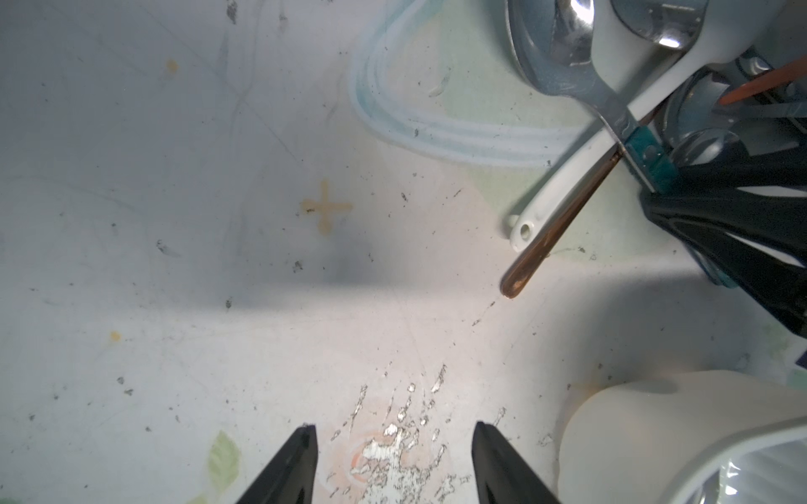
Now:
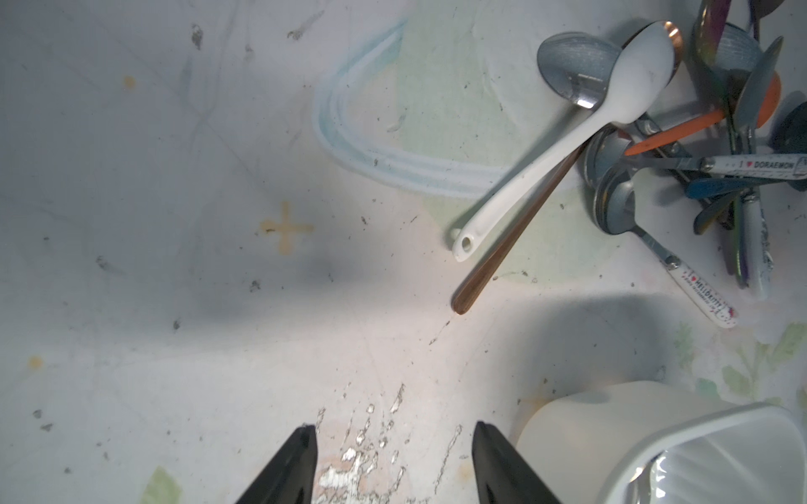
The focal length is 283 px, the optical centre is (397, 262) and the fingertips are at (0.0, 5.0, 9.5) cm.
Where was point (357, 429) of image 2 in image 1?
[398, 407]
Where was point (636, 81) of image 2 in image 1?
[741, 6]
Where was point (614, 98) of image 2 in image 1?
[711, 32]
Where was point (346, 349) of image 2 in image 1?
[387, 329]
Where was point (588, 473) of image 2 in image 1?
[650, 471]
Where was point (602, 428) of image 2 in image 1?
[668, 422]
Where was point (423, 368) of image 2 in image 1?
[466, 349]
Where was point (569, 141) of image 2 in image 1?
[651, 95]
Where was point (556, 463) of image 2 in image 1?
[611, 455]
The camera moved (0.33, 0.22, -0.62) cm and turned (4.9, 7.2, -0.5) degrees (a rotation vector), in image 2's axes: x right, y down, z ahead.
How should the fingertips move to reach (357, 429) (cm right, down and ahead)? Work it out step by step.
In image 1: (398, 407)
Lens distortion: small, but non-square pixels can throw off triangulation
Estimated depth: about 15.4 cm
Right of the camera: about -2.2 cm
Down from the camera: about 8.5 cm
Offset = (right, down, depth) - fingertips = (-2.2, 8.5, 15.4) - (0.0, 5.0, 9.5) = (-2.2, 3.5, 5.9) cm
Between the fingers? no
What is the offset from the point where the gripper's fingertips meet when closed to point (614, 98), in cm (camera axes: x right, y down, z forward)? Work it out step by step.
In image 1: (711, 32)
Lens distortion: small
With the camera's turn undone = (711, 32) rotated by (-4.9, -7.2, 0.5) degrees = (628, 94)
Disparity in x = 628 - 614 = 14 px
Pixels from centre = 628 - 397 = 231 px
Depth = (focal length * move right - pixels from centre * move ahead) / disparity = (283 * 0.33 - 231 * (-0.62)) / 14 = (93.39 - (-143.22)) / 14 = 236.61 / 14 = 16.9 cm
Right of the camera: about 13.0 cm
Down from the camera: about -9.2 cm
Offset = (right, down, depth) - fingertips = (13.0, -9.2, 16.9) - (0.0, 5.0, 9.5) = (13.0, -14.2, 7.4) cm
Between the fingers? no
